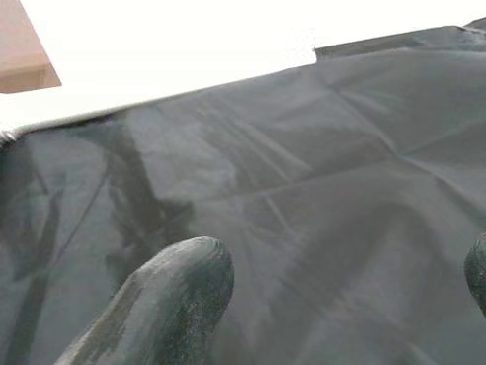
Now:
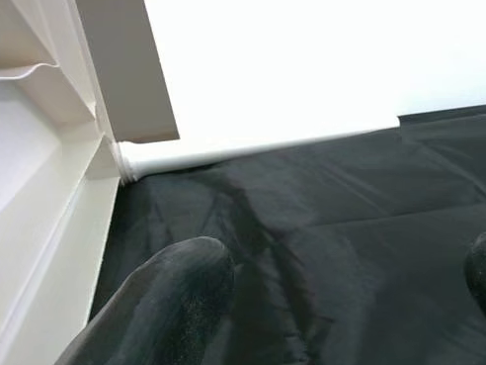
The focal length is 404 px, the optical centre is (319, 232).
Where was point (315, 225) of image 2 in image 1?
[215, 193]
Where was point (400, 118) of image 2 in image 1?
[317, 51]
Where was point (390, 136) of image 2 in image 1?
[302, 78]
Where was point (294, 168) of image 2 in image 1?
[197, 121]
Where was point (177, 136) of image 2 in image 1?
[57, 82]
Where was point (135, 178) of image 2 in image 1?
[12, 137]
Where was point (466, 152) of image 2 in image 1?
[378, 98]
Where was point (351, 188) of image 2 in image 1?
[256, 145]
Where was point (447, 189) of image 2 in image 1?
[355, 144]
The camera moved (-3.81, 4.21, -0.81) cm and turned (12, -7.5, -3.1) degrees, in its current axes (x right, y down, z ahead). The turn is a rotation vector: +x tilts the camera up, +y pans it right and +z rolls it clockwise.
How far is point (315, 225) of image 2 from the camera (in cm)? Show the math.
Match in image 1: (215, 193)
Lens distortion: small
Without the rotation = (215, 193) rotated by (-12, 7.5, 3.1) degrees = (270, 274)
Shift in y = 274 - 225 = 49 px
Pixels from centre = 274 - 232 = 42 px
Depth = (focal length * move down - pixels from centre * move ahead) / shift = (404 * 4.21 - 42 * (-0.81)) / 49 = (1700.84 - (-34.02)) / 49 = 1734.86 / 49 = 35.4 cm
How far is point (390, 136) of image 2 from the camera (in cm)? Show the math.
Match in image 1: (302, 78)
Lens distortion: small
Without the rotation = (302, 78) rotated by (-12, 7.5, 3.1) degrees = (360, 169)
Shift in y = 169 - 136 = 33 px
Pixels from centre = 169 - 232 = -63 px
Depth = (focal length * move down - pixels from centre * move ahead) / shift = (404 * 4.21 - (-63) * (-0.81)) / 33 = (1700.84 - 51.03) / 33 = 1649.81 / 33 = 50.0 cm
